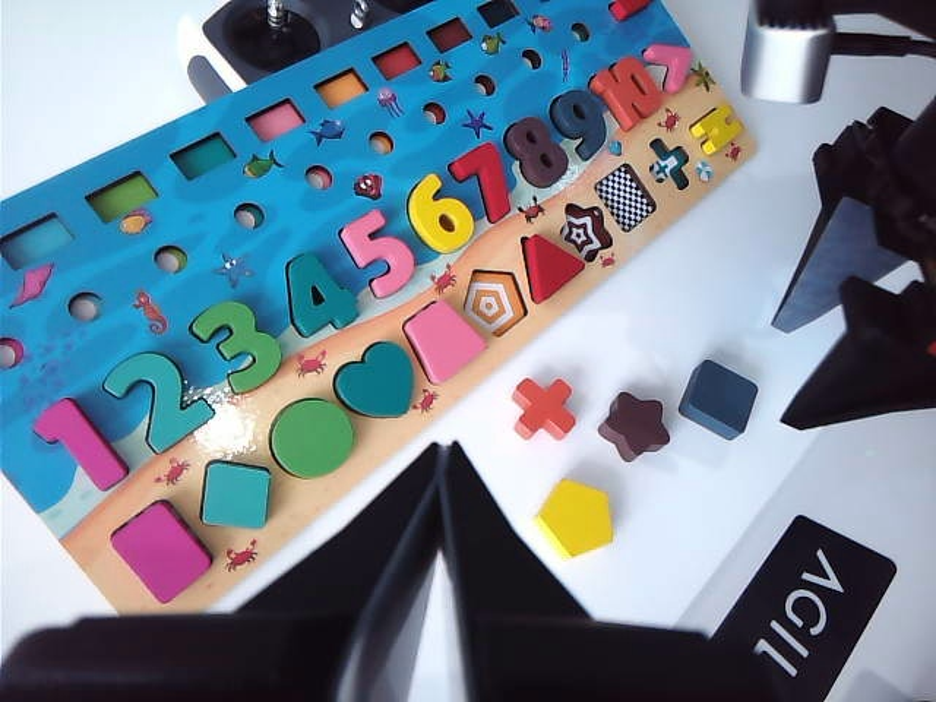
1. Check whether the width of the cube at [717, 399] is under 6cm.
Yes
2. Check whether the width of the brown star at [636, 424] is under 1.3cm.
No
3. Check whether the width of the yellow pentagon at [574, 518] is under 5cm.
Yes
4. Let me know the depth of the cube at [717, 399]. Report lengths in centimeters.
About 33.9cm
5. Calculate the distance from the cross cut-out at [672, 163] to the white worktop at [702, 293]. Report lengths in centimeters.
About 8.6cm
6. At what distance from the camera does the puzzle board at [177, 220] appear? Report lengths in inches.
About 11.4in
